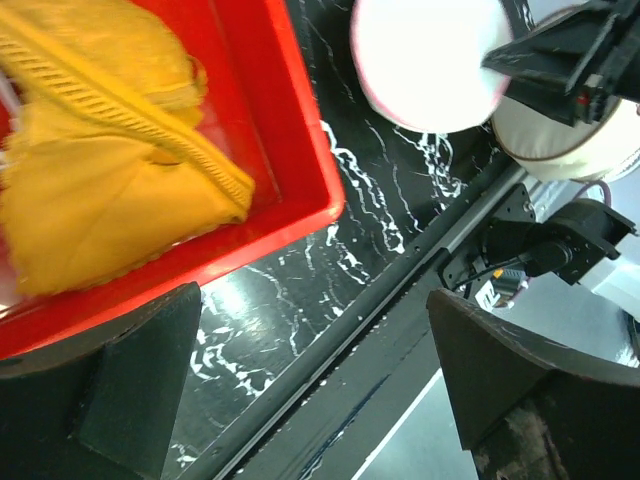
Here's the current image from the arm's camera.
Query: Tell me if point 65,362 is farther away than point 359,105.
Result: no
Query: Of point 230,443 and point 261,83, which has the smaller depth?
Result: point 261,83
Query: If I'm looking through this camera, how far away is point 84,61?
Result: ~19.1 centimeters
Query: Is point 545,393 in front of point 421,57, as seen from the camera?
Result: yes
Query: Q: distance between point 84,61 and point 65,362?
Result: ~17.8 centimeters
